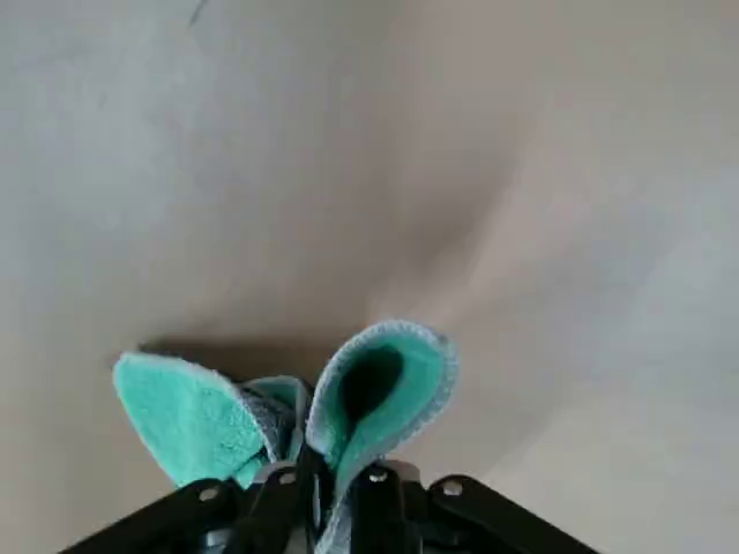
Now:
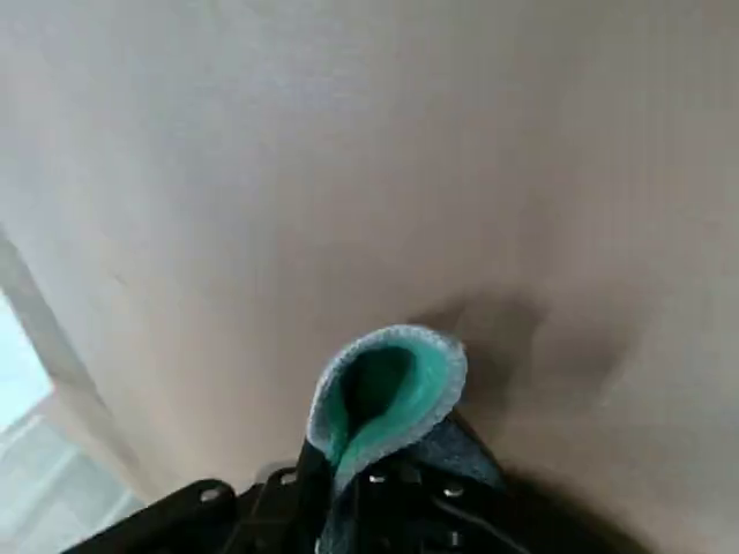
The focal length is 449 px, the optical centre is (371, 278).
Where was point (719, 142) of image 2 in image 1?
[198, 177]
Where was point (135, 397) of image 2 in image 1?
out of view
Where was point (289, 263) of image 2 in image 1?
[41, 257]
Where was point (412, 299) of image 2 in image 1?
[113, 270]
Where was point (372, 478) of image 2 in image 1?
on the gripper
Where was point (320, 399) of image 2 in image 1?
moved
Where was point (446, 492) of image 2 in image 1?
on the gripper
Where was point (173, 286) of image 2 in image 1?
out of view
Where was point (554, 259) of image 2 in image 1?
[166, 235]
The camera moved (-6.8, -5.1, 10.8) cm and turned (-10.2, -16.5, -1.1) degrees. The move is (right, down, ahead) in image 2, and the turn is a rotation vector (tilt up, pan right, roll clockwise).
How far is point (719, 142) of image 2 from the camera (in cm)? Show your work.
Match in image 1: (198, 177)
Lens distortion: small
Corrected for the turn = (198, 177) rotated by (10.2, 16.5, 1.1) degrees = (333, 96)
Shift in x = 333 - 719 = -386 px
Pixels from centre = 333 - 371 = -38 px
Depth = (focal length * move right - pixels from centre * move ahead) / shift = (449 * (-6.8) - (-38) * 10.8) / (-386) = (-3053.2 - (-410.4)) / (-386) = -2642.8 / (-386) = 6.8 cm
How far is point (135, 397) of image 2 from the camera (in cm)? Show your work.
Match in image 1: out of view, so can't triangulate
Estimated depth: about 36.0 cm
